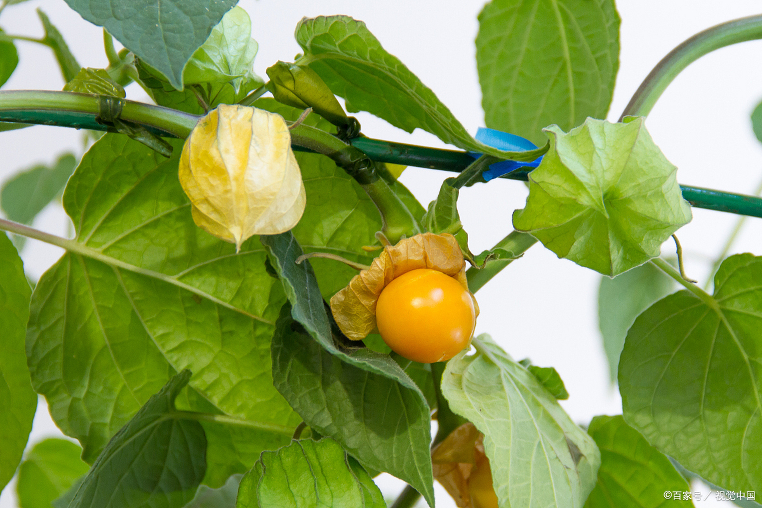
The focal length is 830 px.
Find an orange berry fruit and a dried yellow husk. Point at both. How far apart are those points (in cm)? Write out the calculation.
Orange berry fruit: at (426, 316), depth ≈ 14.8 cm
Dried yellow husk: at (390, 268), depth ≈ 15.6 cm
Gap across the image ≈ 1.1 cm
Depth gap = 15.6 - 14.8 = 0.8 cm
Total distance = sqrt(gap across the image^2 + depth gap^2) = sqrt(1.1^2 + 0.8^2) = 1.4 cm
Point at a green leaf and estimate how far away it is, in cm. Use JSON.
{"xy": [154, 314], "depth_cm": 19.1}
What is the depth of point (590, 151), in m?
0.15
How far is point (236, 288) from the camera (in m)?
0.19
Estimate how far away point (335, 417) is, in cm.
16.1
